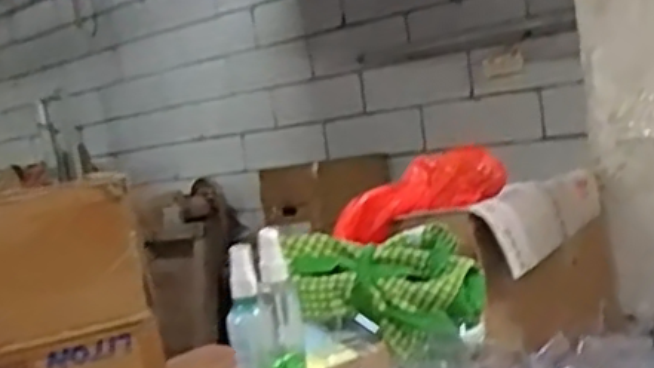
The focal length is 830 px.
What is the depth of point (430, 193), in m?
0.94
